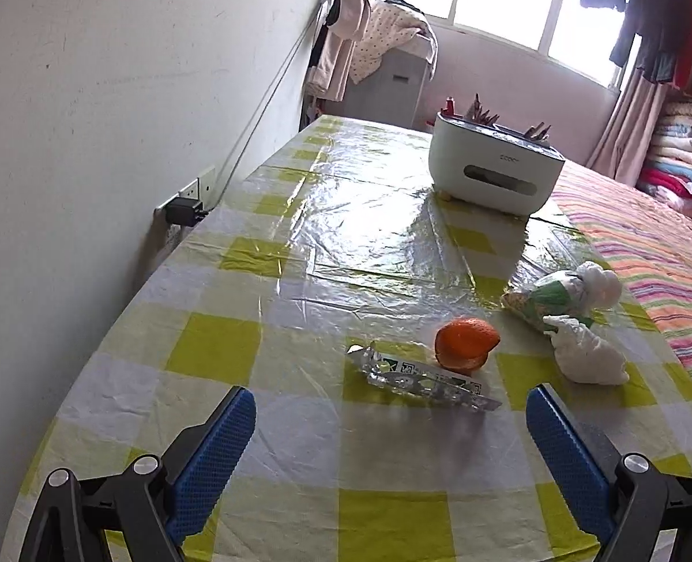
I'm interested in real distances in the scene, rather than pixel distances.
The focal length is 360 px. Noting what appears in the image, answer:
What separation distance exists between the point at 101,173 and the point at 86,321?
215 mm

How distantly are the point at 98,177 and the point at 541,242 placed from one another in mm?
646

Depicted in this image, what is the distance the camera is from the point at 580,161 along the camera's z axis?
2.382m

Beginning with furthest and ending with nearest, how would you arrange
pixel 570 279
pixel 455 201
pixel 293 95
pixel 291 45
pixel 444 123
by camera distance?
pixel 293 95 → pixel 291 45 → pixel 455 201 → pixel 444 123 → pixel 570 279

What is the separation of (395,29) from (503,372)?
6.710 ft

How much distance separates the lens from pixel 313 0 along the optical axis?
43.61 inches

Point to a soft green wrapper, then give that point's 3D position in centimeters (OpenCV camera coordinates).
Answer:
(546, 301), at (16.9, 1.7, 26.6)

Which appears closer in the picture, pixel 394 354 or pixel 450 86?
pixel 394 354

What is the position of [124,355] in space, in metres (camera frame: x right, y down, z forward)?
(-0.149, 0.047, 0.199)

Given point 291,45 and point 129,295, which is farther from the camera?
point 291,45

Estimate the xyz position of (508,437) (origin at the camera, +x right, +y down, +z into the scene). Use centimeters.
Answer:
(10.0, 9.8, 18.9)

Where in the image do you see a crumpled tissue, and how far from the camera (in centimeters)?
[590, 353], 21.7 centimeters

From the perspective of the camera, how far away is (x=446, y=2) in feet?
6.282

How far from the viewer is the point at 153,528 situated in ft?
0.158

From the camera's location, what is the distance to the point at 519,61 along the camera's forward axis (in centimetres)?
207.5

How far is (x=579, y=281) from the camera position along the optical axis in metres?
0.268

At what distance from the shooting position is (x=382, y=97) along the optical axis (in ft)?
6.182

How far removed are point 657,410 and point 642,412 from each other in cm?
2.4

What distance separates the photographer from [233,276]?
28.5 centimetres
